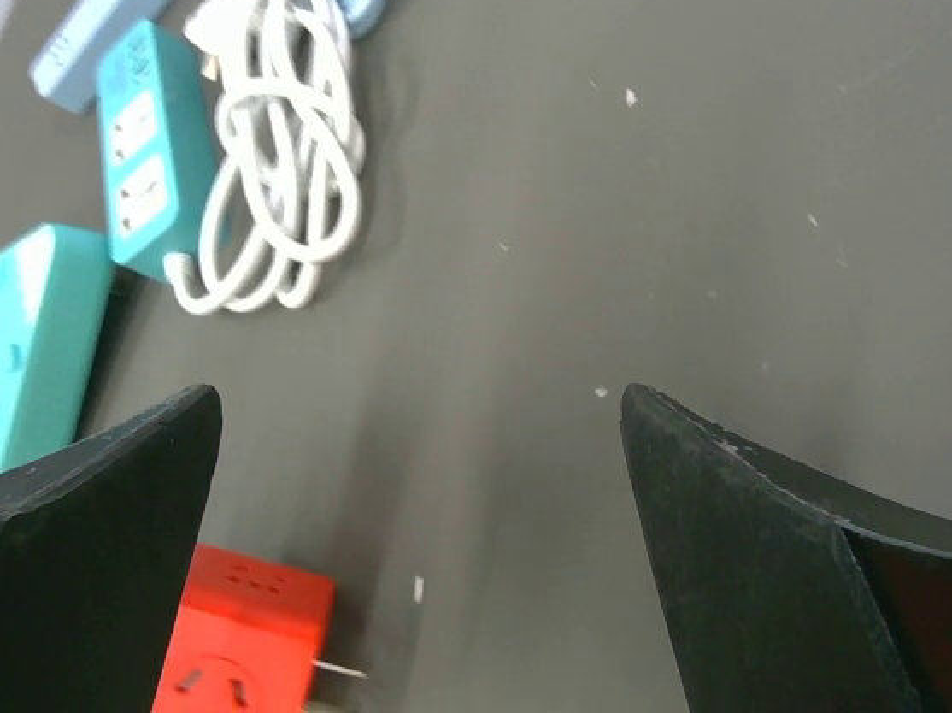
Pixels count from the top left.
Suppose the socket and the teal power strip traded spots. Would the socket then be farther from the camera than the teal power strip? yes
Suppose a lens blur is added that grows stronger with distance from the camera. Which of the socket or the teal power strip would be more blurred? the teal power strip
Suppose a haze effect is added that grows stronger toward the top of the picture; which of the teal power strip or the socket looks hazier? the teal power strip
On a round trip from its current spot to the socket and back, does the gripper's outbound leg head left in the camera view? yes
